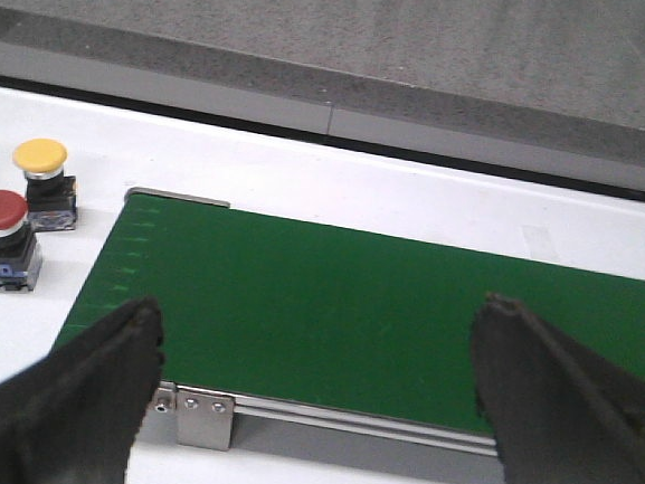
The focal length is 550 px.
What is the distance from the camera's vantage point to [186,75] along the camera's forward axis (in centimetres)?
56.6

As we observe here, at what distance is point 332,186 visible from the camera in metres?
0.569

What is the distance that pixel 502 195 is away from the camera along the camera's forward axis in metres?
0.607

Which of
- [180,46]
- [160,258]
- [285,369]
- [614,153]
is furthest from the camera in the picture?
[614,153]

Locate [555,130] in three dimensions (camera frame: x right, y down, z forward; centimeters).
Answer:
(24.4, -11.7, 57.3)

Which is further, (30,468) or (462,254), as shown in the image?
(462,254)

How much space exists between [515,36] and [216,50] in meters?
0.384

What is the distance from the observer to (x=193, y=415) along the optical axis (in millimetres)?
337

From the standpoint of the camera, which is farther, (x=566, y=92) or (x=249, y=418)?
(x=566, y=92)

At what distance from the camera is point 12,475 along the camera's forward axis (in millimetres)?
70

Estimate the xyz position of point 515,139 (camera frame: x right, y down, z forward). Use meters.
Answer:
(0.209, -0.111, 0.589)

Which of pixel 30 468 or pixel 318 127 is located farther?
pixel 318 127

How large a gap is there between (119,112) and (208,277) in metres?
0.307

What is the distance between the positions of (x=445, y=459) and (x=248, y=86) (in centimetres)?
39.5

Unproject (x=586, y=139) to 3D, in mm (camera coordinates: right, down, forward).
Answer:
(278, -109, 578)

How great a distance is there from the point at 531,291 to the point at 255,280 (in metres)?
0.208

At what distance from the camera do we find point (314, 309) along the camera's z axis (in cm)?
37.5

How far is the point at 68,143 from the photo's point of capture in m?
0.545

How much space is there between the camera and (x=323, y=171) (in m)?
0.583

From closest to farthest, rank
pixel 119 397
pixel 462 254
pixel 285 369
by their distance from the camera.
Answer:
pixel 119 397, pixel 285 369, pixel 462 254

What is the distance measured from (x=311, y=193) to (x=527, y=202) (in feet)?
0.792

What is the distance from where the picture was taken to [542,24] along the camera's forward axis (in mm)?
724

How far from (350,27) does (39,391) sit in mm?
606
